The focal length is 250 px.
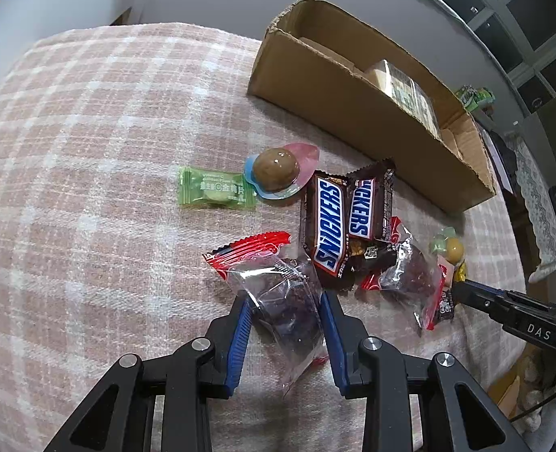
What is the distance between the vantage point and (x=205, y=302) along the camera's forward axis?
120 mm

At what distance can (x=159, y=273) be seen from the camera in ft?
0.38

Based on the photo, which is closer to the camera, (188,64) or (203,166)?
(203,166)

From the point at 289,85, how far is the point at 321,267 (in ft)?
0.43

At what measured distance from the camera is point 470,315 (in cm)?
19.2

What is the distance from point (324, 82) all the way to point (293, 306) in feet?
0.48

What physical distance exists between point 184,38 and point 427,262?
0.970 feet

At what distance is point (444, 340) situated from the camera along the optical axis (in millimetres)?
168

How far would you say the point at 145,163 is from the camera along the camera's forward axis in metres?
0.14

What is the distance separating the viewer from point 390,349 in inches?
2.72

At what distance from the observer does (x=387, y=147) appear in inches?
7.30

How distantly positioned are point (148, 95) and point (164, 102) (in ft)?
0.06

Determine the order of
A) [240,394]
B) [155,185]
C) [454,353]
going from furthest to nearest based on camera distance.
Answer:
1. [454,353]
2. [155,185]
3. [240,394]

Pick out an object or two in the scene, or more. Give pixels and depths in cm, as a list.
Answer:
- open cardboard box (356, 98): 15.4 cm
- brown ball candy (277, 164): 14.5 cm
- green candy (214, 193): 14.0 cm

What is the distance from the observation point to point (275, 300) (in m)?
0.10

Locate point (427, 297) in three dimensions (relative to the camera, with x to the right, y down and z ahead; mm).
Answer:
(107, 51, 150)

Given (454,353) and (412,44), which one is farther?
(412,44)

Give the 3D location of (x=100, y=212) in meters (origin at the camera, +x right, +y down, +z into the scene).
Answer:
(-0.101, -0.008, 0.115)
